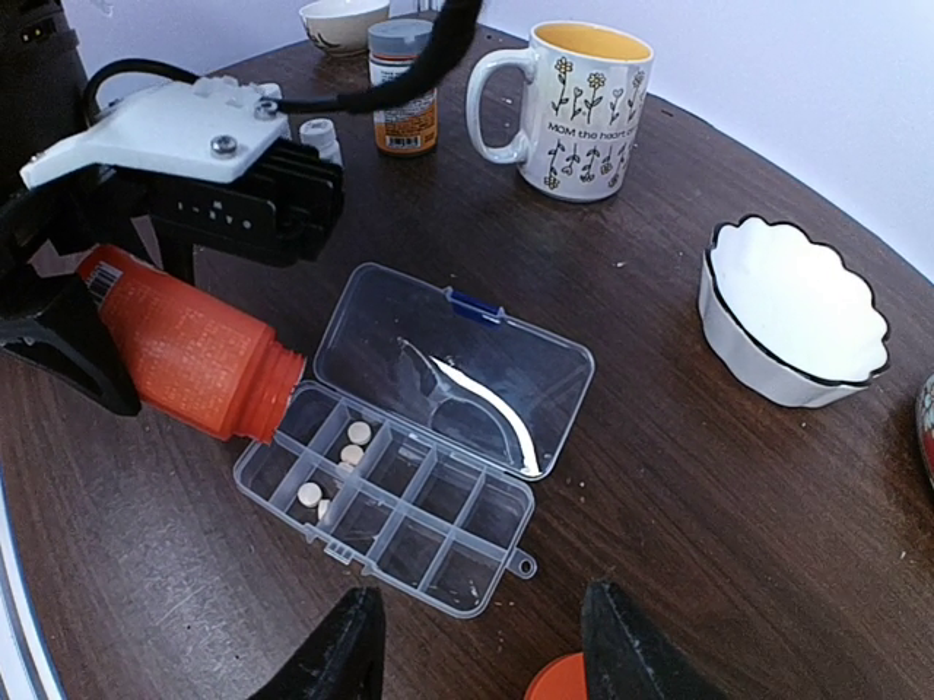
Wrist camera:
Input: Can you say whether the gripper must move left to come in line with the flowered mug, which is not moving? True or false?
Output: false
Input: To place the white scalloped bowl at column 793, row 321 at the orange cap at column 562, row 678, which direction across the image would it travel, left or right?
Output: left
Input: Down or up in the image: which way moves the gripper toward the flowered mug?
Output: up
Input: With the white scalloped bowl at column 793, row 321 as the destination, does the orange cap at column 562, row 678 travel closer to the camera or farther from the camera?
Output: farther
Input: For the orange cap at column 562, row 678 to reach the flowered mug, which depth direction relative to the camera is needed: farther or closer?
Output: farther
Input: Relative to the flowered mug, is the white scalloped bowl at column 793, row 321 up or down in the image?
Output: down
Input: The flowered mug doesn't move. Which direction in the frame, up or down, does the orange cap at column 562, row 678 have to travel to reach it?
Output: up
